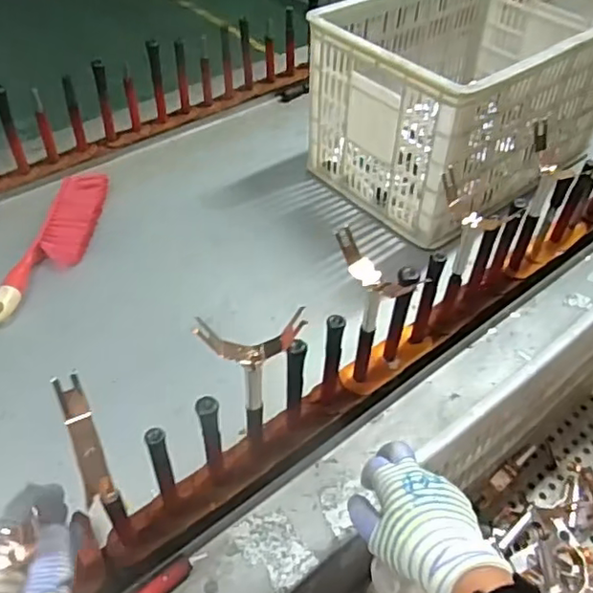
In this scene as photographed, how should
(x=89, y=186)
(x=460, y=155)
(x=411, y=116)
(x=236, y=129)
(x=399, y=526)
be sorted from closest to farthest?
(x=399, y=526) < (x=460, y=155) < (x=89, y=186) < (x=411, y=116) < (x=236, y=129)

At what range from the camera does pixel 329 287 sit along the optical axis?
0.842 metres

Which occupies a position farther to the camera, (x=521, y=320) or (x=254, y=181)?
(x=254, y=181)

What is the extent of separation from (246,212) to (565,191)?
48.0 centimetres

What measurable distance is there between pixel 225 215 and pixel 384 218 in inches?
10.14

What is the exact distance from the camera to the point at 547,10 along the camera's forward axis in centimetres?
110.1

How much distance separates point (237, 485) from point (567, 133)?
2.736 feet

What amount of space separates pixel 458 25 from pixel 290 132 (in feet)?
1.245

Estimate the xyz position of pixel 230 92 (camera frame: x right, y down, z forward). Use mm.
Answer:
(-130, -399, 1191)

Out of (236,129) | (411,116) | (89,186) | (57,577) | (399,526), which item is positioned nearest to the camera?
(57,577)

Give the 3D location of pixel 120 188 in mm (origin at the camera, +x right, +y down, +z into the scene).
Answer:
(-300, -183, 1037)

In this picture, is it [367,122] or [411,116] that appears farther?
[411,116]

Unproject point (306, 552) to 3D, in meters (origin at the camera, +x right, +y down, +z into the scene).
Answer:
(0.010, 0.254, 0.605)

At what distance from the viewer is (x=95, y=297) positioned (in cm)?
83.3

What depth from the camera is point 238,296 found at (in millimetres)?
853

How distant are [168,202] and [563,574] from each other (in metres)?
0.784

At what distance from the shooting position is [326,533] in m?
0.618

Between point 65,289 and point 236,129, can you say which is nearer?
point 65,289

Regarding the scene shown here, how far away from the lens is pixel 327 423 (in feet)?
2.260

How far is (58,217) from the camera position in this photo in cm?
89.9

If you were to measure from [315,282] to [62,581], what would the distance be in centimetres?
54.6

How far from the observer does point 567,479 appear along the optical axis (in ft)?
2.748

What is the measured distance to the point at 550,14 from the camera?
1086 millimetres
